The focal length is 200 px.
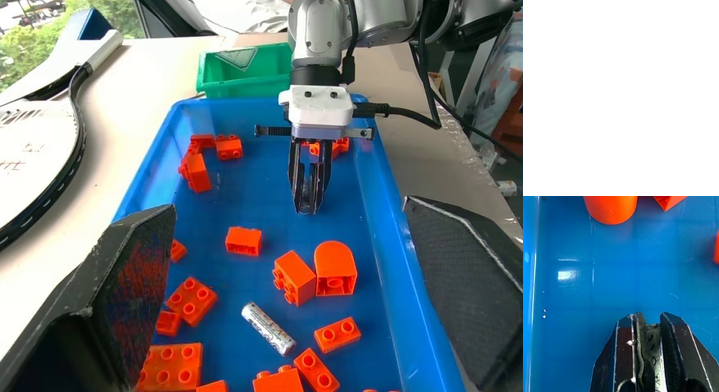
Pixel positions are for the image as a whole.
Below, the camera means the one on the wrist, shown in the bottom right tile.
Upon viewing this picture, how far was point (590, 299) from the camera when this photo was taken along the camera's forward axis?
0.110 metres

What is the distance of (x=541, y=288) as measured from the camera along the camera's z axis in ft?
0.358

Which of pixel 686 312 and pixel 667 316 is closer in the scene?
pixel 667 316

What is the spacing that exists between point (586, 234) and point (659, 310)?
61 mm

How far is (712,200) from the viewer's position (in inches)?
4.70

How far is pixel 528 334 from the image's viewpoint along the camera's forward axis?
0.331ft

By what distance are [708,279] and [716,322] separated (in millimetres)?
25

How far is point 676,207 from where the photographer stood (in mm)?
118

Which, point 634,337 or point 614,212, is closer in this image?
point 634,337

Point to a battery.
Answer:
(657,379)

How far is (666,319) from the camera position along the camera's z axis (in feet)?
0.279

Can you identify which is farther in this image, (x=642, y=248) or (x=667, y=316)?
(x=642, y=248)

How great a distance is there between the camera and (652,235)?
0.379 feet

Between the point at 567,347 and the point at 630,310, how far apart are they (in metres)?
0.039

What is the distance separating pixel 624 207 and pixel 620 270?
1.31 inches

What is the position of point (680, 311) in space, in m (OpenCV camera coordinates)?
(0.034, 0.010, 0.110)

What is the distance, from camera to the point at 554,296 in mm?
109

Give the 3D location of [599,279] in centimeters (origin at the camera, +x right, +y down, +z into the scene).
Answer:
(-1.2, -0.8, 11.1)
